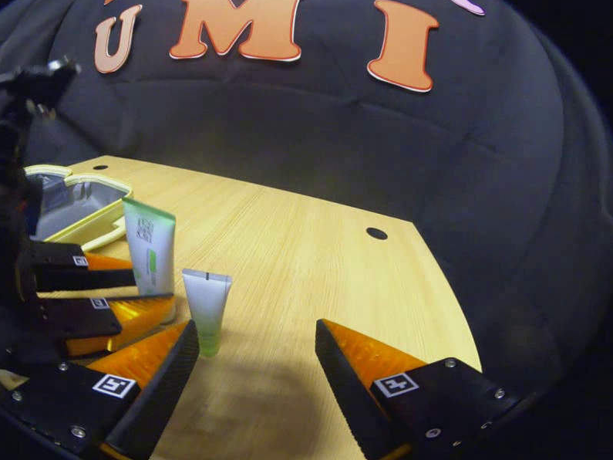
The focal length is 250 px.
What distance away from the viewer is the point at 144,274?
178mm

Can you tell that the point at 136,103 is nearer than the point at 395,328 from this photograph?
No

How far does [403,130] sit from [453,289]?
54.6 cm

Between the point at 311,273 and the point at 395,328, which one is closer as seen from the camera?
the point at 395,328

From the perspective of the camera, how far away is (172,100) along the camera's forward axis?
530 millimetres

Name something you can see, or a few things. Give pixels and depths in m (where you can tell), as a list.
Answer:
- open case [75,205]: 0.334 m
- small tube [207,309]
- bare desk [314,259]: 0.420 m
- big tube [149,251]: 0.168 m

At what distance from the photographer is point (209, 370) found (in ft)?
0.650

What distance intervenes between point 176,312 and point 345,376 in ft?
0.740

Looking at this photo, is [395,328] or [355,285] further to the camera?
[355,285]

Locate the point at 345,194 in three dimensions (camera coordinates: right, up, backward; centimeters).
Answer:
(10.7, 10.6, -64.9)

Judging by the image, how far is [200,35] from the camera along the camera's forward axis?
0.400 meters

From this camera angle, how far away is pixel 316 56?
1.419 feet

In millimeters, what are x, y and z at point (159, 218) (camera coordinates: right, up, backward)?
(-105, 9, -155)

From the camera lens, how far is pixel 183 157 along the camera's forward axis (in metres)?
0.645

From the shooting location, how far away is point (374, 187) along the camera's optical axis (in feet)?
2.048

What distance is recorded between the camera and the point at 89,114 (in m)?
0.558

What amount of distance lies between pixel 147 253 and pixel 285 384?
19.9 centimetres

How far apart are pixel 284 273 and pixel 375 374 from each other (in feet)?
0.944
